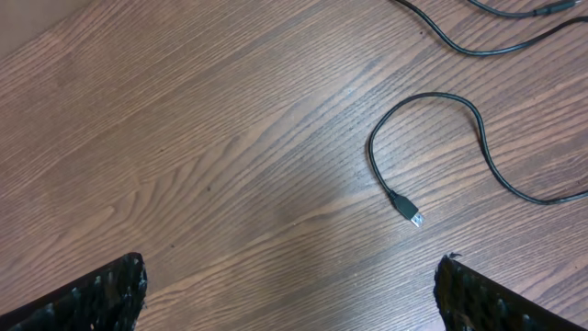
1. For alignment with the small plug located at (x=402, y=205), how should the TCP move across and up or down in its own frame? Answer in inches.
right by 4.7 inches; down by 4.3 inches
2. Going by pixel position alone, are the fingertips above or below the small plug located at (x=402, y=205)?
below
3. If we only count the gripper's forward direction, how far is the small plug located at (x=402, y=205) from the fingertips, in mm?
203 millimetres
